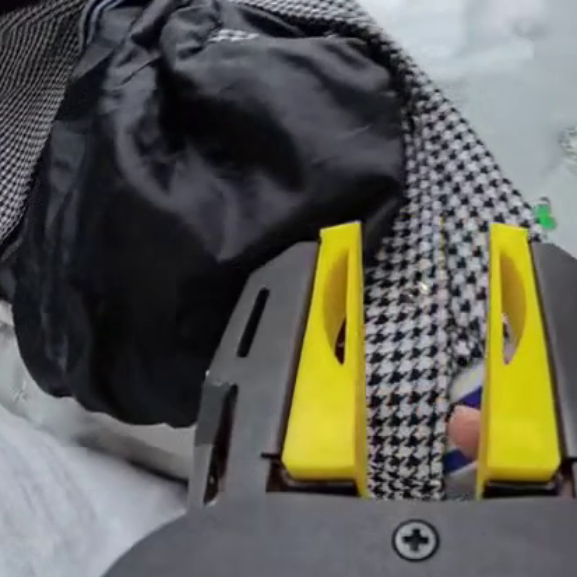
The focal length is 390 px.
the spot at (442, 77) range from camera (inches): 11.5
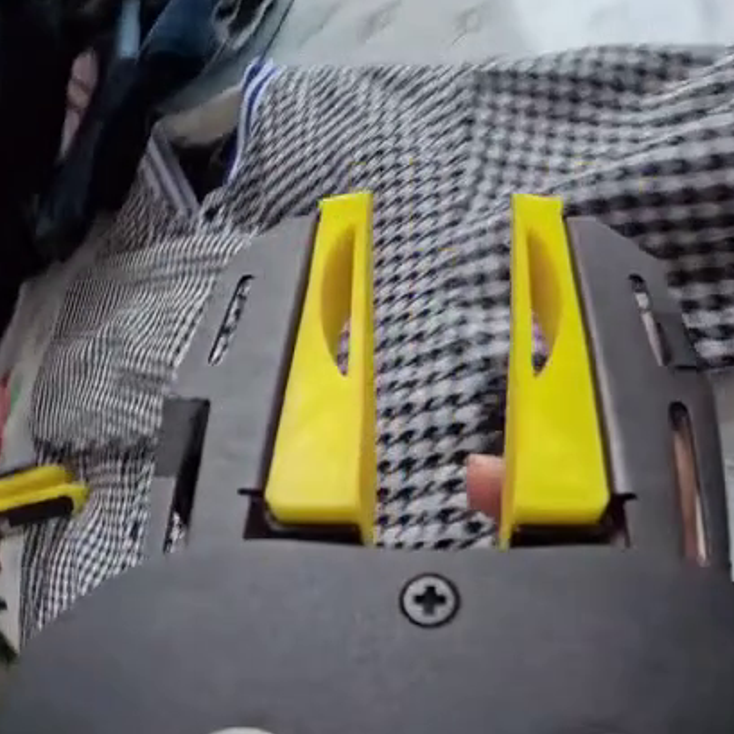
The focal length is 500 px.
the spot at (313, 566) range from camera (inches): 2.3
